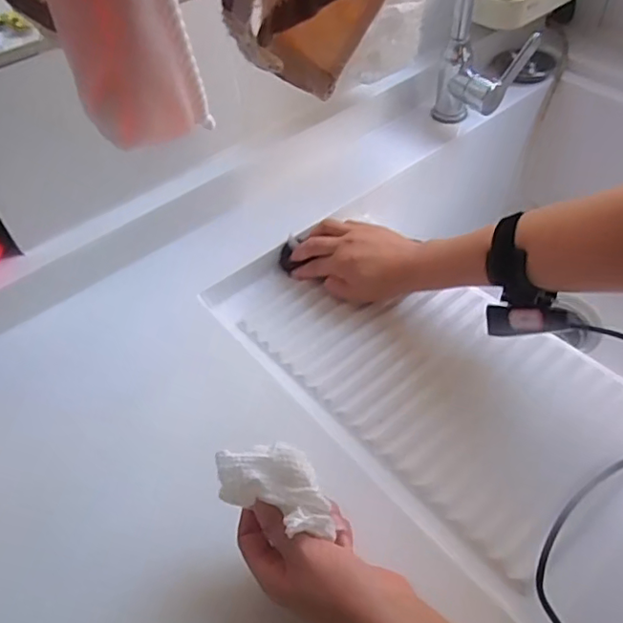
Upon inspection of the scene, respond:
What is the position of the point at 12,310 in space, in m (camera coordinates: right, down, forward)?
(-0.303, -0.001, 0.576)

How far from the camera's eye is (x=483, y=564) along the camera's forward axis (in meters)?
0.410

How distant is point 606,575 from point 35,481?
52.1 cm

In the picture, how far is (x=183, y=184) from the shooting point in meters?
0.625

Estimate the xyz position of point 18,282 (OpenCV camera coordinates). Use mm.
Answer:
(-294, -29, 570)

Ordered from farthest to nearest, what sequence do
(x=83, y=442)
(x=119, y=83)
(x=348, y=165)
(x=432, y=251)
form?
1. (x=348, y=165)
2. (x=83, y=442)
3. (x=432, y=251)
4. (x=119, y=83)

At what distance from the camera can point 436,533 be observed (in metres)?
0.425

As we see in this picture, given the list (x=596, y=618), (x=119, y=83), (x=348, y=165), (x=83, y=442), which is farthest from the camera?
(x=348, y=165)

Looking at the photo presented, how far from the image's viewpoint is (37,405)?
23.49 inches

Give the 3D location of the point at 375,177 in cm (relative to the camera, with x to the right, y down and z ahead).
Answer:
(8.8, -18.7, 78.9)

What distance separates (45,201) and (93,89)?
242mm

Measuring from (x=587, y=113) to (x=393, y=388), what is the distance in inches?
20.47

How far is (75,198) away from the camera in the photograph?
0.564 metres

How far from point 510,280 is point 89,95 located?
34.5 cm

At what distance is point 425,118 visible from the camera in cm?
75.8

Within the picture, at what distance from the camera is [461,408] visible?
0.497 m

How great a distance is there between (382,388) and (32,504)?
1.211 feet

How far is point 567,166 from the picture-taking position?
78.4cm

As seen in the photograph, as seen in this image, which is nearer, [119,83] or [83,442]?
[119,83]

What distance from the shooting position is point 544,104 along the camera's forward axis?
0.797m

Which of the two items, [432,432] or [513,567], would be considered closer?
[513,567]

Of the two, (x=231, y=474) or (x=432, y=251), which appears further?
(x=432, y=251)

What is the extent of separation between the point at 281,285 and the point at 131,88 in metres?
0.303
